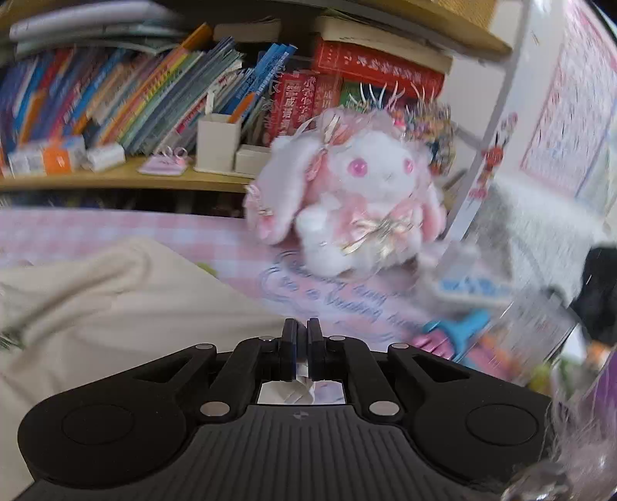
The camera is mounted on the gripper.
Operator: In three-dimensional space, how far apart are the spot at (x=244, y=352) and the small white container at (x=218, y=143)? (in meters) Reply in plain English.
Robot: I get 0.32 metres.
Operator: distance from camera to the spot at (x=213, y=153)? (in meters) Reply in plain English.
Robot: It's 0.35 metres away.
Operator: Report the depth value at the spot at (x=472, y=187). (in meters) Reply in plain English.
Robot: Roughly 0.37 metres.
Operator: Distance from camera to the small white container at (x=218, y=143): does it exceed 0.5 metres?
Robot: no
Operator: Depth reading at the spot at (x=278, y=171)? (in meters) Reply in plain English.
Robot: Roughly 0.29 metres.
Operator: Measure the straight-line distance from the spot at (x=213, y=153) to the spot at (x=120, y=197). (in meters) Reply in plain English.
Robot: Estimated: 0.16 metres.
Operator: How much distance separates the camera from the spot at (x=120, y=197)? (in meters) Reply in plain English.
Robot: The camera is 0.37 metres from the spot at (x=120, y=197).
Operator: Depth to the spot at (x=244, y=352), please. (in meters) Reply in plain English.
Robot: It's roughly 0.09 metres from the lens.
